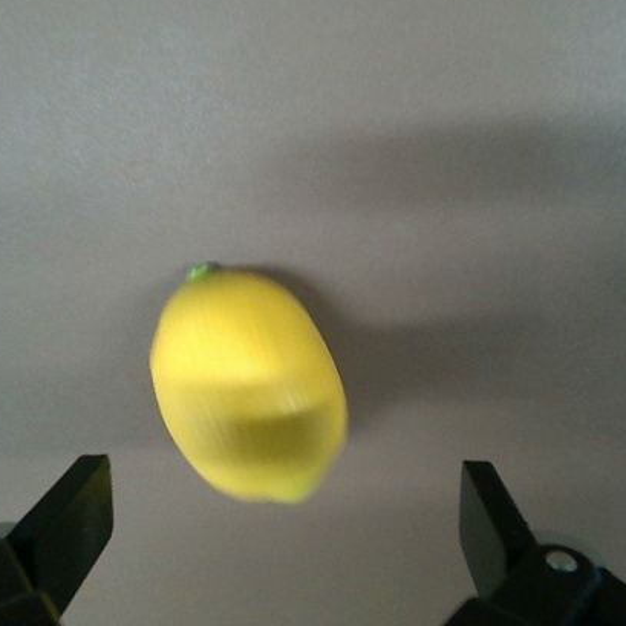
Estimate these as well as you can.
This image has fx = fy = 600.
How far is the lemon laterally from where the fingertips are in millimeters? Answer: Roughly 16 millimeters left.
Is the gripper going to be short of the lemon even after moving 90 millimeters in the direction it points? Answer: nope
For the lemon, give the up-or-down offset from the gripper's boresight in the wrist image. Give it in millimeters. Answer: Approximately 20 millimeters up.
